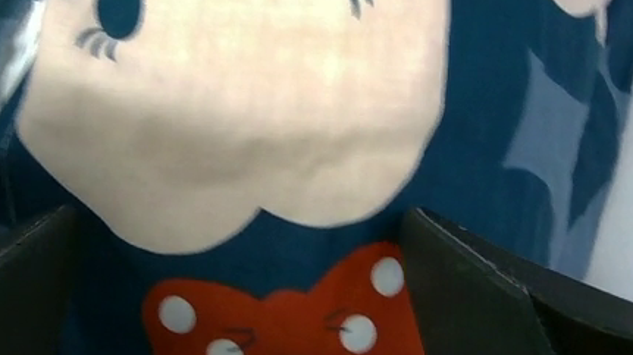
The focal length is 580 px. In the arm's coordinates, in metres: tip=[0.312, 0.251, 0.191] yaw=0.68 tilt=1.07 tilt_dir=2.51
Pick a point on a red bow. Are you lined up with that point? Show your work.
Red bow: pixel (221, 341)
Going straight down, the gripper lands at: (232, 210)
Gap right in the picture ≈ -0.007 m
Gap up in the picture ≈ -0.036 m
Picture right, in the arm's axes = (cos(yaw), sin(yaw)) = (cos(0.68), sin(0.68)) = (0.778, 0.629)
Picture up, in the arm's axes = (-sin(yaw), cos(yaw)) = (-0.629, 0.778)
Move = gap right · picture right + gap up · picture up = -0.007 · (0.778, 0.629) + (-0.036) · (-0.629, 0.778) = (0.017, -0.032) m
New position = tip + move = (0.312, 0.251) + (0.017, -0.032) = (0.329, 0.219) m
Distance to move = √(0.017² + (-0.032)²) = 0.036 m
Lined up (within 0.02 m)? 0.036 ≥ 0.02, so no
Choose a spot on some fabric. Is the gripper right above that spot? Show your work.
Fabric: pixel (351, 13)
Going straight down, the gripper lands at: (232, 210)
Gap right in the picture ≈ 0.031 m
Gap up in the picture ≈ 0.051 m
Picture right, in the arm's axes = (cos(yaw), sin(yaw)) = (cos(0.68), sin(0.68)) = (0.778, 0.629)
Picture up, in the arm's axes = (-sin(yaw), cos(yaw)) = (-0.629, 0.778)
Move = gap right · picture right + gap up · picture up = 0.031 · (0.778, 0.629) + 0.051 · (-0.629, 0.778) = (-0.008, 0.059) m
New position = tip + move = (0.312, 0.251) + (-0.008, 0.059) = (0.304, 0.310) m
Distance to move = √((-0.008)² + 0.059²) = 0.060 m
Lined up (within 0.02 m)? 0.060 ≥ 0.02, so no
